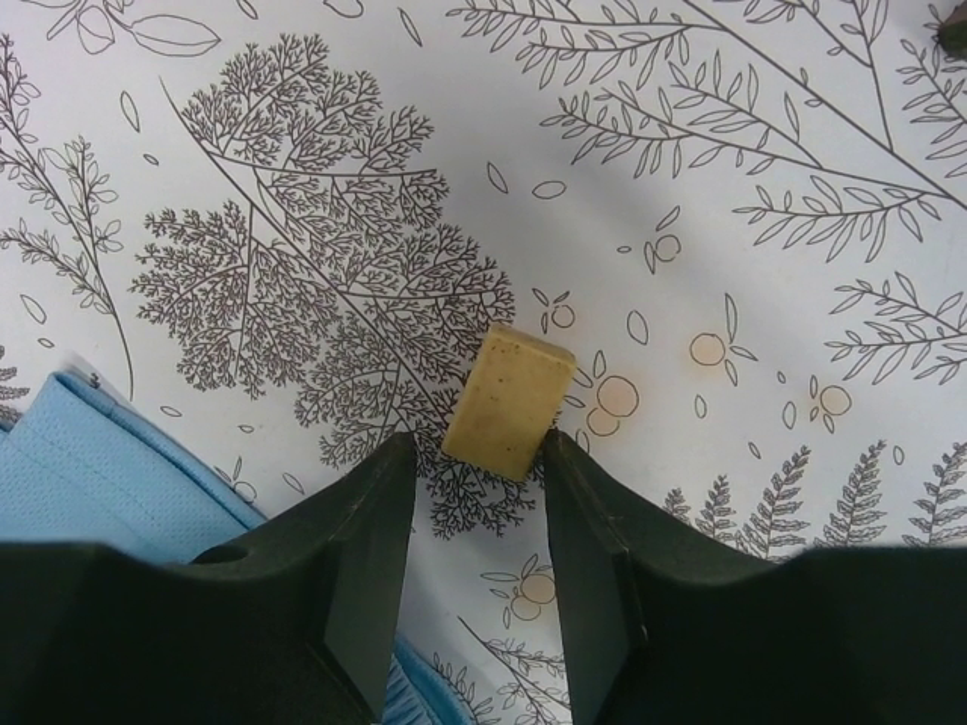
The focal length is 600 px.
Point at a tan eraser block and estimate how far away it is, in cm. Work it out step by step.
Position in the image: (522, 373)
Endpoints: (482, 468), (536, 338)
Apparent size = √((536 - 482)² + (468 - 338)²) = 141 px
Real size ≈ 3.3 cm
Depth = focal length × real size / apparent size = 600 × 3.3 / 141 = 14.0 cm
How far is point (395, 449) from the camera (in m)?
0.13
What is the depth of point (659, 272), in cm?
13.8
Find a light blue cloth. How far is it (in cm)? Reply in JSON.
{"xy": [88, 472], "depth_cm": 15.7}
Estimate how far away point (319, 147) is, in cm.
13.7
